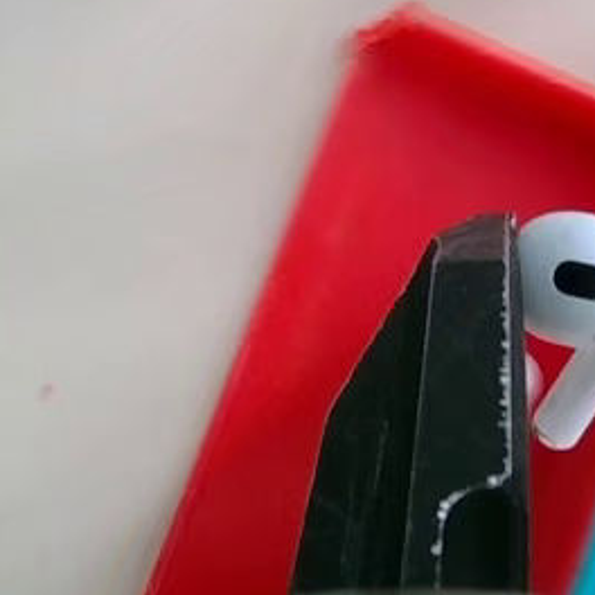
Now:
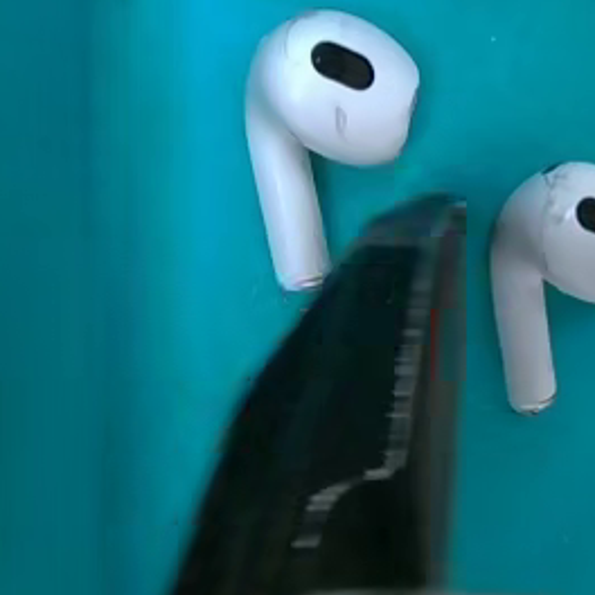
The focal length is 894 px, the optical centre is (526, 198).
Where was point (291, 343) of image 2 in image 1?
on the gripper
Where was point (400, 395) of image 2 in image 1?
on the gripper
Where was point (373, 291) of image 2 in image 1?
on the gripper
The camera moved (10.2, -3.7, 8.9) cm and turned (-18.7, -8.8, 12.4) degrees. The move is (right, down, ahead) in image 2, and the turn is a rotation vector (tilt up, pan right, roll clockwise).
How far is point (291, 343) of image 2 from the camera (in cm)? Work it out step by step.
Match in image 1: it moves with the camera, so can't triangulate
Depth by eye ≈ 7.7 cm
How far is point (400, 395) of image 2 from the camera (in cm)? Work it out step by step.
Match in image 1: it moves with the camera, so can't triangulate
Depth by eye ≈ 6.7 cm
